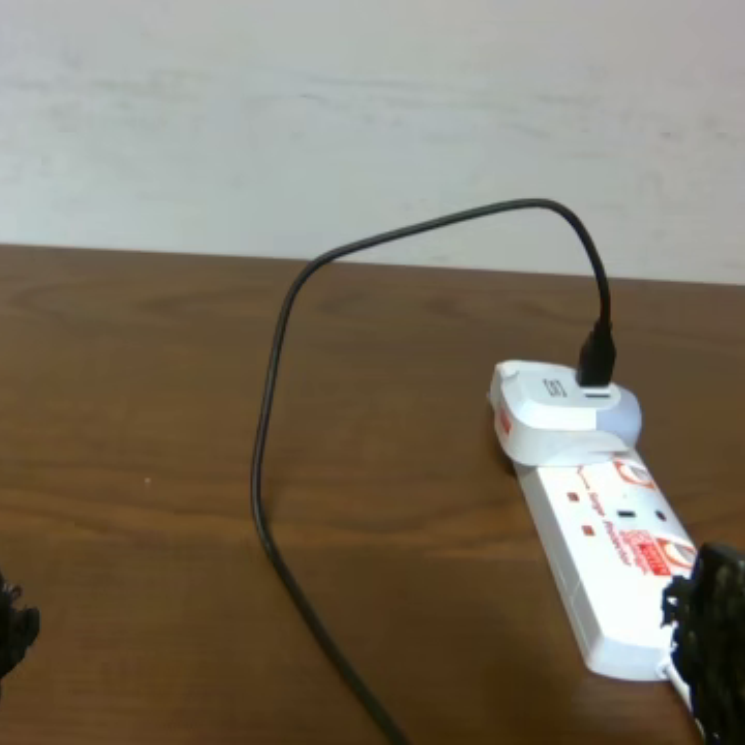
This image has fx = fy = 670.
Prompt: How far off is the white adapter from whoever took this picture? [inches]
Response: 12 in

Prompt: Would you say the white adapter is wider than 6 in?
Response: Nope

